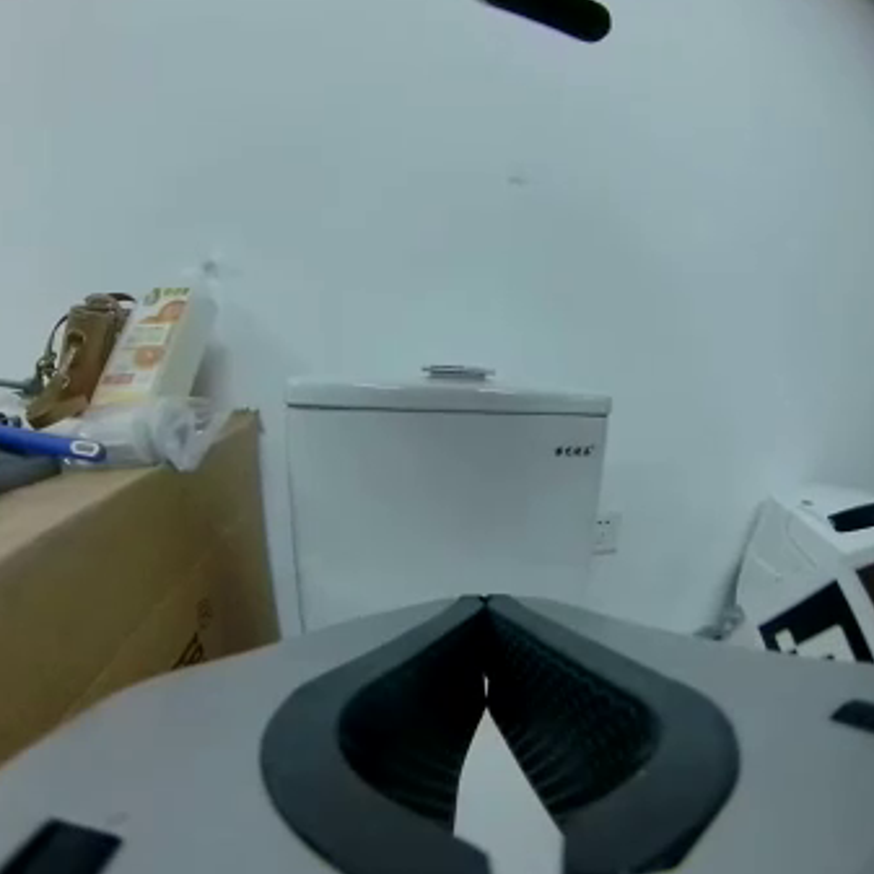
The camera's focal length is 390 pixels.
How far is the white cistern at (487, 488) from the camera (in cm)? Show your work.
Real size ≈ 35.2 cm
Opposite edges: (288, 507), (604, 478)
Size in the image = √((604 − 288)² + (507 − 478)²) = 317 px
Depth = focal length × real size / size in the image = 390 × 35.2 / 317 = 43.3 cm
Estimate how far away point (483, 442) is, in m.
0.41
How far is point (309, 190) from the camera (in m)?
0.53
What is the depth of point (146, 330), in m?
0.38
